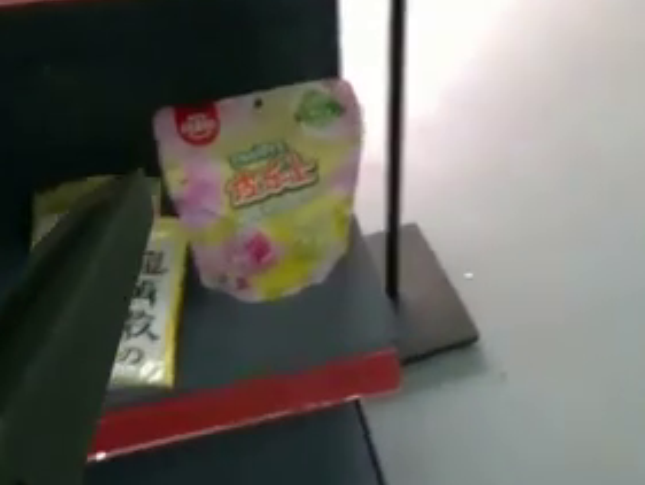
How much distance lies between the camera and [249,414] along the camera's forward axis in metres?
0.692

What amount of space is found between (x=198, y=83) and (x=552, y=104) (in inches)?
44.43

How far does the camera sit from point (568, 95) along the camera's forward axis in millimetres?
1745

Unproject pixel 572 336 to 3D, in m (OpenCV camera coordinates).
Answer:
(0.442, 0.166, 1.297)

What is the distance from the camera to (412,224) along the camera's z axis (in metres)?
1.442

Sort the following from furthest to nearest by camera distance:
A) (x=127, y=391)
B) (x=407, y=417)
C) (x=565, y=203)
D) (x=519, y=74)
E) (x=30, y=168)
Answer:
1. (x=519, y=74)
2. (x=565, y=203)
3. (x=407, y=417)
4. (x=30, y=168)
5. (x=127, y=391)

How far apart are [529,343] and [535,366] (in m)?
0.048

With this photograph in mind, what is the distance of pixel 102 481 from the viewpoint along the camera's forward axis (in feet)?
3.396

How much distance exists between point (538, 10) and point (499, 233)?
33.00 inches

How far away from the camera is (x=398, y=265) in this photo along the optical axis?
1242 millimetres

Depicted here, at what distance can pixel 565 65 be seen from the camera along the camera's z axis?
1.820 m

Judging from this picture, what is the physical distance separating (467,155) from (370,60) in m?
0.420

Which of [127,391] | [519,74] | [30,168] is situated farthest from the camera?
[519,74]

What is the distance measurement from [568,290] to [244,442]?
0.660 metres

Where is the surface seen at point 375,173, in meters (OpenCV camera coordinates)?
(0.115, -0.140, 1.556)

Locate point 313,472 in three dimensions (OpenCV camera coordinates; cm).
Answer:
(-0.8, 31.5, 104.5)

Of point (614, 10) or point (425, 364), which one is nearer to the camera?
point (425, 364)

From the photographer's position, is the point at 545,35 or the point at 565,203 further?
the point at 545,35

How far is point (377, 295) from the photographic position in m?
0.740

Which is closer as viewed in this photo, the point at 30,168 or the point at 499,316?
the point at 30,168

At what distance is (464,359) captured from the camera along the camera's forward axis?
1259mm

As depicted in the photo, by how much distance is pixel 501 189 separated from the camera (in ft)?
5.020

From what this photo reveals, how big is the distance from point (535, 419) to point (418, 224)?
446 mm
